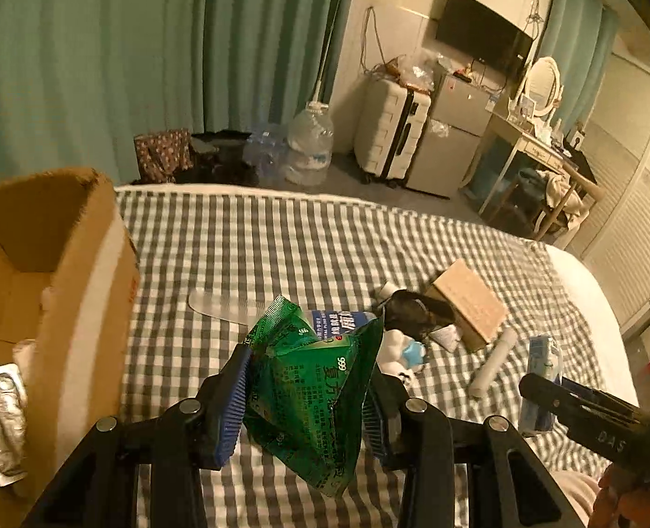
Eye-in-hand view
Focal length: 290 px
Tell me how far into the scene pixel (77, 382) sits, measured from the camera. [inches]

4.4 inches

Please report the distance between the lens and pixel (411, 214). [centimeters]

42.2 centimeters

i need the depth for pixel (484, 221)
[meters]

1.701 meters

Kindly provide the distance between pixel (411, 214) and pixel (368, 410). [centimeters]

37.9 centimeters

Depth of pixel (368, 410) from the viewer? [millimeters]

83 millimeters

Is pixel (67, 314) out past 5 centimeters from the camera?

Yes

